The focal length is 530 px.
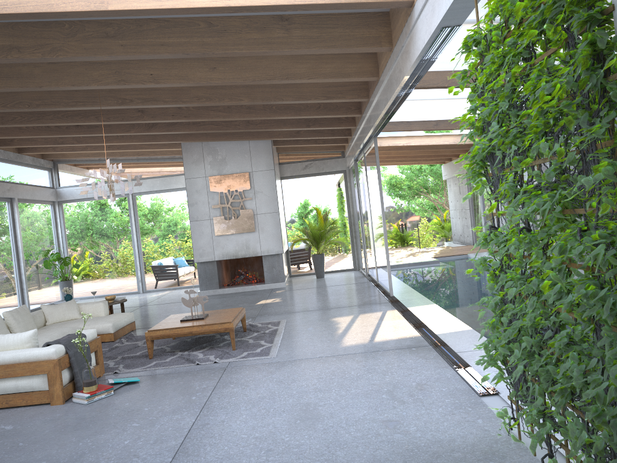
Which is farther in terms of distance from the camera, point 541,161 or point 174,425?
point 174,425

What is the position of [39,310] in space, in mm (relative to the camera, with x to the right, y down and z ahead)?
(-4068, 1198, 8080)

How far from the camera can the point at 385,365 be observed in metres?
5.03

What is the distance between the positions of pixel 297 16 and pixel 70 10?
222cm

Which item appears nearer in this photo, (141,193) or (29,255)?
(29,255)

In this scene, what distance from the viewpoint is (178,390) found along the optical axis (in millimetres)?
4928

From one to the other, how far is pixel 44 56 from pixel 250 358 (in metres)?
3.87

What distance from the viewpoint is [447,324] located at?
6.50 m

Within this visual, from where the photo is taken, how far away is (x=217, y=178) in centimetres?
1207

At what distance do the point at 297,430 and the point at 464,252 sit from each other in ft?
42.2

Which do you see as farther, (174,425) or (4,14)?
(4,14)

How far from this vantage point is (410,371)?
15.7ft

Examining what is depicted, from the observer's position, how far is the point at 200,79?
22.2ft

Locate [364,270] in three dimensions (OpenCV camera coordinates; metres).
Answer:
(1.34, 0.92, 12.68)

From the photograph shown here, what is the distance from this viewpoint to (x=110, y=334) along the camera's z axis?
301 inches

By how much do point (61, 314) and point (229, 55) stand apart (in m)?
4.88

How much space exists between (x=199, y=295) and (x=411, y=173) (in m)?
12.6

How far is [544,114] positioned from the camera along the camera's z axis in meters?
2.21

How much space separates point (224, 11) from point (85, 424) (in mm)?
3573

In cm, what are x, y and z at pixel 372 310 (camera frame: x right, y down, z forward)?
(96, 118, 803)

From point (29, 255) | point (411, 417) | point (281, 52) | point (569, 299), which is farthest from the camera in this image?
point (29, 255)

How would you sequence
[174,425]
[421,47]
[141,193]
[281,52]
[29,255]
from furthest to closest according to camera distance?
[141,193], [29,255], [281,52], [421,47], [174,425]

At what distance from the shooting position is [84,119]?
9147 millimetres
